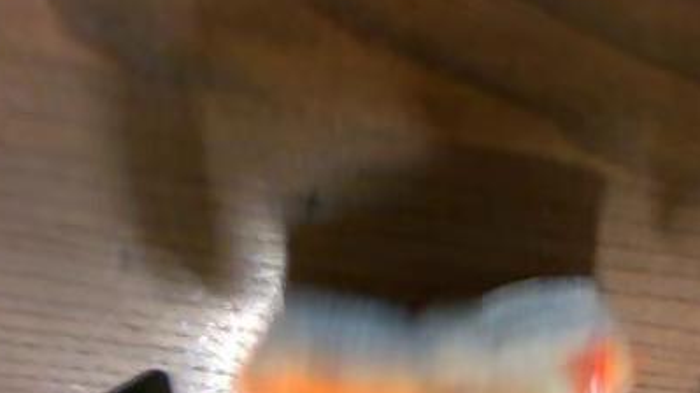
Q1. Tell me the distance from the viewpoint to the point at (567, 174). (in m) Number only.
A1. 0.107

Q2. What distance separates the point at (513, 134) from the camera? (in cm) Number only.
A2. 10.5

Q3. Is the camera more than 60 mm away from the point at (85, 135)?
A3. yes

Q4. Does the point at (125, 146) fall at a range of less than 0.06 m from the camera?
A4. no

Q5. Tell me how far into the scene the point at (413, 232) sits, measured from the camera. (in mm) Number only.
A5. 112

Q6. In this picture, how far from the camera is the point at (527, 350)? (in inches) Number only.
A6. 3.7

